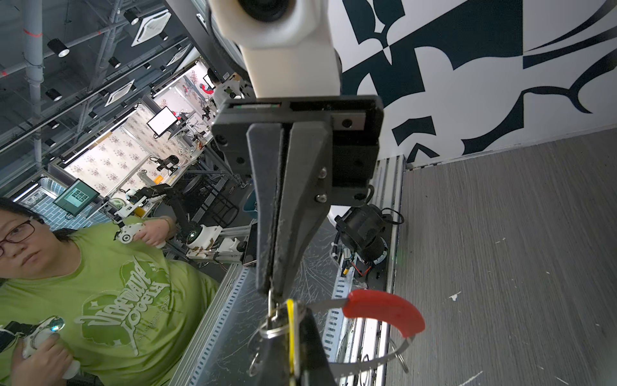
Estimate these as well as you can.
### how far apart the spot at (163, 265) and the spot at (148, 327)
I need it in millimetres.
206 mm.

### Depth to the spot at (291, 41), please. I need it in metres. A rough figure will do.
0.08 m.

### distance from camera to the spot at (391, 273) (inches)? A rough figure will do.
18 in.

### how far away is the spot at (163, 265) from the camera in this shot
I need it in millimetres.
860 mm.

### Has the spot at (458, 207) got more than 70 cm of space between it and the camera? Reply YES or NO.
NO.

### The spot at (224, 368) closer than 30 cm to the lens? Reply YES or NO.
NO.

